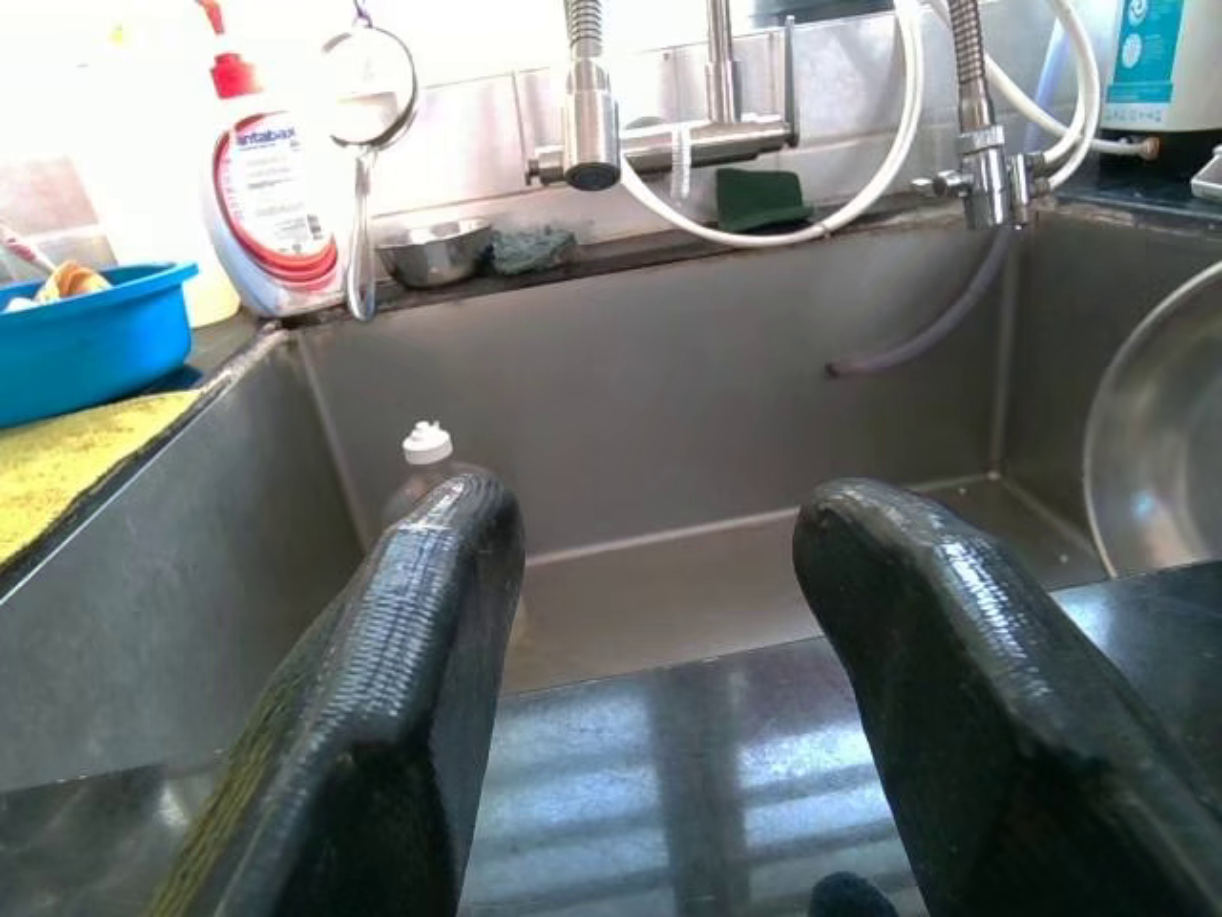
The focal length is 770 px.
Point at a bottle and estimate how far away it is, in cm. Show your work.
Location: (264, 211)
Edges: (207, 163), (316, 148)
Size in the image = √((316 - 207)² + (163 - 148)²) = 110 px
Actual size ≈ 6.5 cm
Depth = focal length × actual size / size in the image = 770 × 6.5 / 110 = 45.5 cm
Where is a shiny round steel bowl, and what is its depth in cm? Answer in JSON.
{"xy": [1152, 467], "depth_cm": 37.1}
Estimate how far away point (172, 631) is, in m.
0.31
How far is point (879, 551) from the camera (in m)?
0.08
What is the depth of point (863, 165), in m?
0.57
